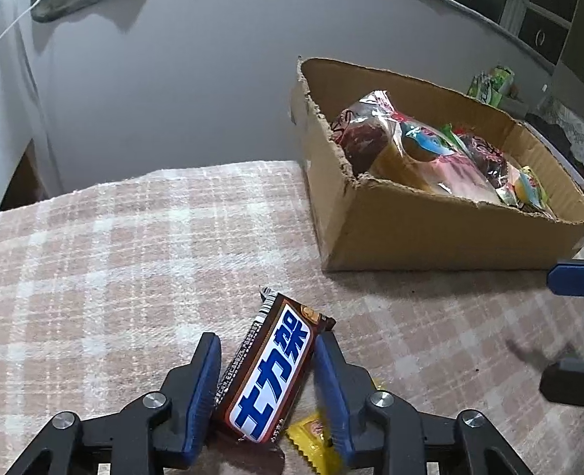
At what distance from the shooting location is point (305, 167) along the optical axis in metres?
0.198

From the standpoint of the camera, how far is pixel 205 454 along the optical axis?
9.8 centimetres

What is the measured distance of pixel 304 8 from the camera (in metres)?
0.476

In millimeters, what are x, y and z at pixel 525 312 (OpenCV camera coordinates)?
(169, 49, 173)

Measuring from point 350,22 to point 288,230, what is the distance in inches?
22.31

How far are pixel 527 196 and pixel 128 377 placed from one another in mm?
291

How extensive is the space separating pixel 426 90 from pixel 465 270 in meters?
0.173

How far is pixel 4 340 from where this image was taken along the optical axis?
10.3 centimetres

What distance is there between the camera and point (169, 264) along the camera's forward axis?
15.3cm

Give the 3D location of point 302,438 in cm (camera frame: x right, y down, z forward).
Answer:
(0.6, 7.7, 10.3)

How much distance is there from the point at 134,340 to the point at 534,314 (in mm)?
255

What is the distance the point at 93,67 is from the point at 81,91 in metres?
0.054

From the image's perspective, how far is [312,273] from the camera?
16.6 cm

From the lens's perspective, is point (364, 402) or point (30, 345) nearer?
point (364, 402)

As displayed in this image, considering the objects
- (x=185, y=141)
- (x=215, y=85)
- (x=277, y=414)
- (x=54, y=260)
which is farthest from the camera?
(x=185, y=141)

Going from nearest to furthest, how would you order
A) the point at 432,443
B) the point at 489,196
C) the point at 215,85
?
the point at 432,443 → the point at 489,196 → the point at 215,85

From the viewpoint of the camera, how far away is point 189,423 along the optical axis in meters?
0.067

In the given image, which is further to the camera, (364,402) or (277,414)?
(277,414)

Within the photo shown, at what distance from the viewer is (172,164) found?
0.635 metres

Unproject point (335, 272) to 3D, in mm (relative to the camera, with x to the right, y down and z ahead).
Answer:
(24, 19, 168)

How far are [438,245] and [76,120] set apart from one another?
0.628 m

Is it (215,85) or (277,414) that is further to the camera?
(215,85)

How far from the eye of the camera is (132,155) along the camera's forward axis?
0.580 metres
